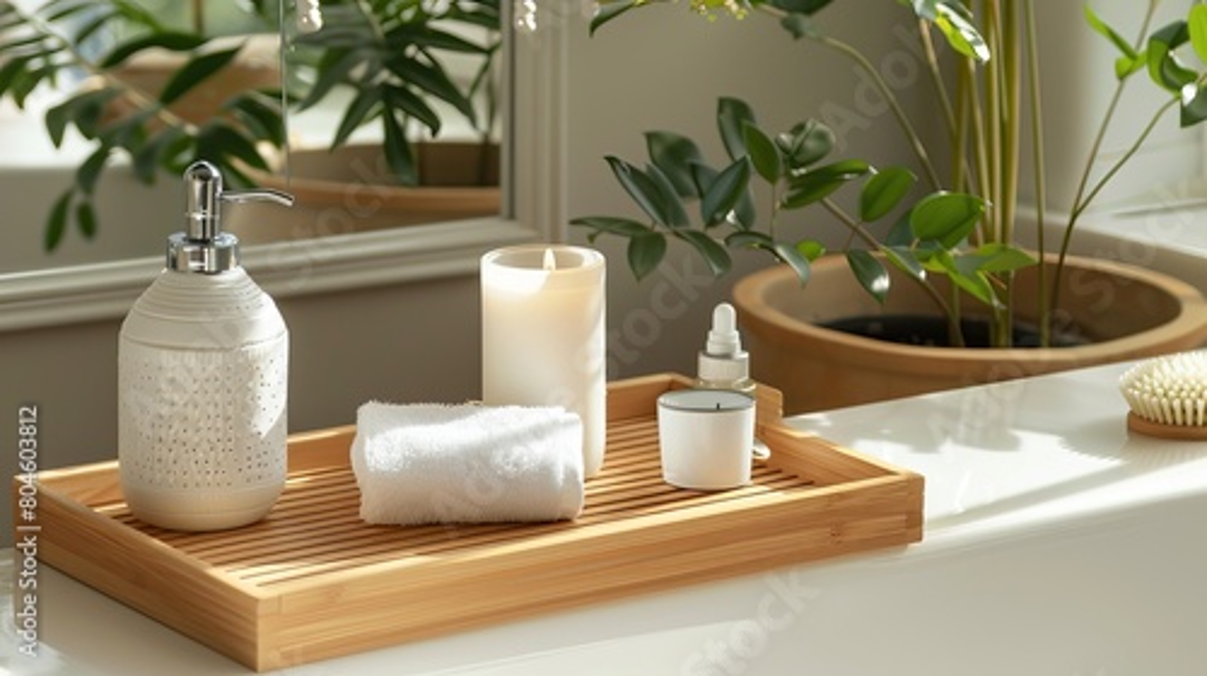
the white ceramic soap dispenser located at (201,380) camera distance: 5.4 ft
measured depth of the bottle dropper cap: 6.0 ft
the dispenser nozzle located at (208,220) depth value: 5.4 ft
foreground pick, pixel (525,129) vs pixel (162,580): pixel (162,580)
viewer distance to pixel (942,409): 6.5 ft
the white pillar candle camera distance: 5.8 ft
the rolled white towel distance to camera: 5.6 ft
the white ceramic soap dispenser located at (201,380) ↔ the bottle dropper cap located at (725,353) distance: 1.0 ft
